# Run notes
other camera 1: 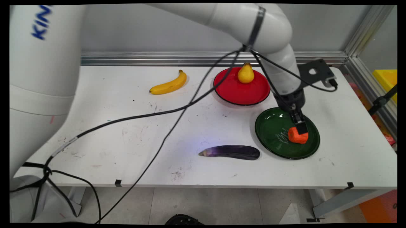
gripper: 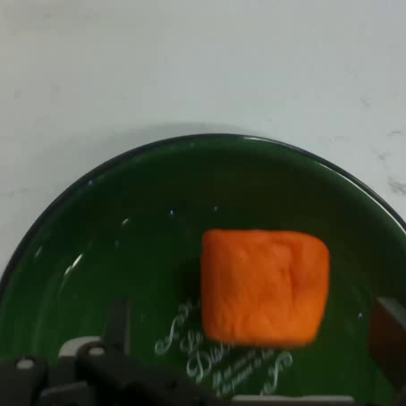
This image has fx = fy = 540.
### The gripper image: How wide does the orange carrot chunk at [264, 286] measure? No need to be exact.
approx. 6 cm

